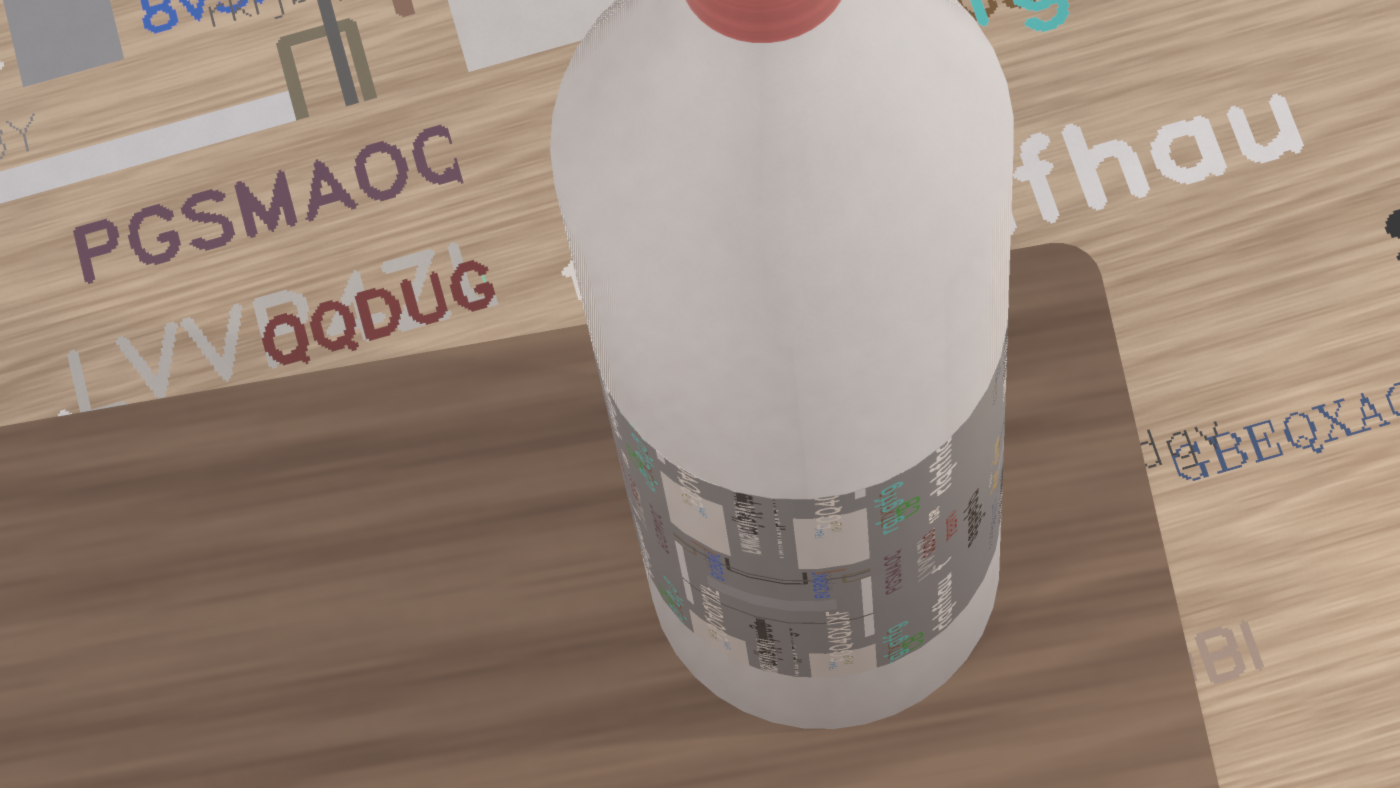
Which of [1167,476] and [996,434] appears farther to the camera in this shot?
[1167,476]

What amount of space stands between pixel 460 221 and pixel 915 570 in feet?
0.665

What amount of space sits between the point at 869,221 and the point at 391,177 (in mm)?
317

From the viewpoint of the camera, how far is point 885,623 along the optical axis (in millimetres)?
791

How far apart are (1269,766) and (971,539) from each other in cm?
11.2

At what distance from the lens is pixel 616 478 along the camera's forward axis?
884 mm

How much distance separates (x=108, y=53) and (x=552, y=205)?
0.132 metres

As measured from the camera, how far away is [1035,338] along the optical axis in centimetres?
89.1

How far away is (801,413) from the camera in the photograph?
2.198 feet

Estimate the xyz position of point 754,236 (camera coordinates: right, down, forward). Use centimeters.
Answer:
(1.0, -2.8, 62.5)

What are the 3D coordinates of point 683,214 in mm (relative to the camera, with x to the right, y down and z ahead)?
(-3, -32, 628)

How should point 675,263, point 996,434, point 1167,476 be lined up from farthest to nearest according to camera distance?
point 1167,476 → point 996,434 → point 675,263

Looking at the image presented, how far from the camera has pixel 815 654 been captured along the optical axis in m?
0.802

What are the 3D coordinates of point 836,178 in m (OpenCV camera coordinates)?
(0.024, -0.038, 0.619)

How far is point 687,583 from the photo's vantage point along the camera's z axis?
2.588ft

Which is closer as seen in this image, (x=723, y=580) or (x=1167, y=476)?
(x=723, y=580)

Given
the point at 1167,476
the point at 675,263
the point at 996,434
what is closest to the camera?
the point at 675,263

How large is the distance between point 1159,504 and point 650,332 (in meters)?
0.253

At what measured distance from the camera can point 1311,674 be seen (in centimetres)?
85.1

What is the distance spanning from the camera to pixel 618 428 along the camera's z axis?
74.0cm

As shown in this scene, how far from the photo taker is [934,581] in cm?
78.4

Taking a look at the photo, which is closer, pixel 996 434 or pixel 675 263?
pixel 675 263

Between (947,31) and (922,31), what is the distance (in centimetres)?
1.3
